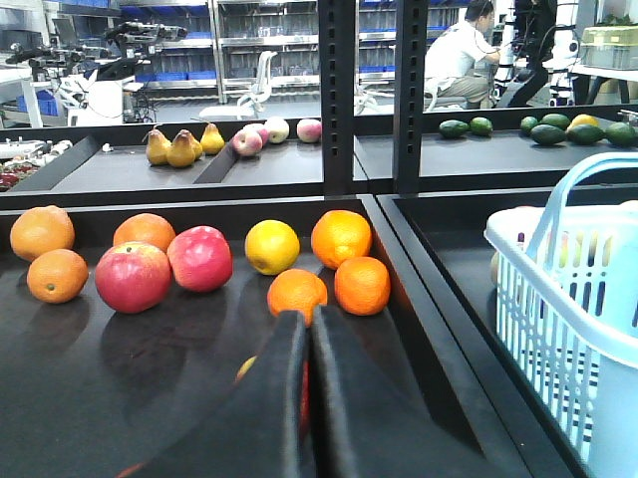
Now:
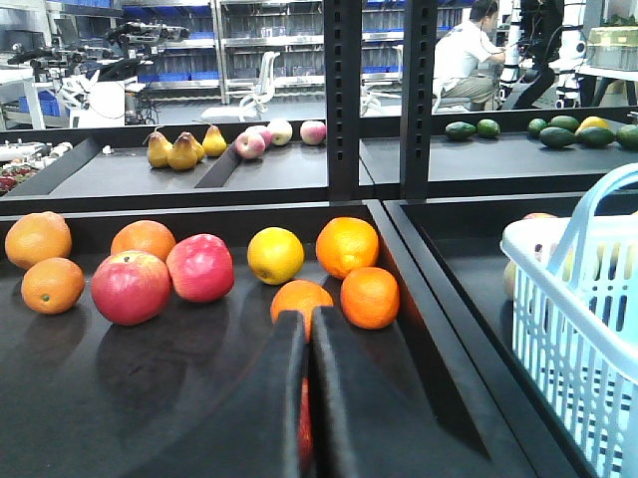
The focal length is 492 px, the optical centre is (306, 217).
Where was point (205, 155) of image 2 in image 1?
[203, 153]
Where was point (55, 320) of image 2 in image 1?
[60, 308]
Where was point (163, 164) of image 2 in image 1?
[162, 161]
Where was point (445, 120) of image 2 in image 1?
[438, 119]
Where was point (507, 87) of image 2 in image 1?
[502, 86]
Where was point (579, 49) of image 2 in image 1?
[572, 48]
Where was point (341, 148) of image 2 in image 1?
[335, 144]
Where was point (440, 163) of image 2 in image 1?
[432, 160]
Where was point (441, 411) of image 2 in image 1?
[427, 389]
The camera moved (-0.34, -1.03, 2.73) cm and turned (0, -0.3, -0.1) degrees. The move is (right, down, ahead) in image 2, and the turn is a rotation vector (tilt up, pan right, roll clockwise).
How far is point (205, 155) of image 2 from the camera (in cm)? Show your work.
Same point in image 1: (203, 153)
Lens distortion: small
Corrected for the turn = (203, 153) rotated by (0, 0.3, 0.1) degrees = (206, 153)
Disparity in y = 153 - 155 = -2 px, too small to triangulate
Depth by eye: about 146.5 cm
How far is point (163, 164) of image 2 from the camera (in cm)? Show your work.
Same point in image 1: (162, 161)
Lens distortion: small
Corrected for the turn = (162, 161) rotated by (0, 0.3, 0.1) degrees = (165, 161)
Disparity in y = 161 - 164 = -3 px, too small to triangulate
Depth by eye: about 135.9 cm
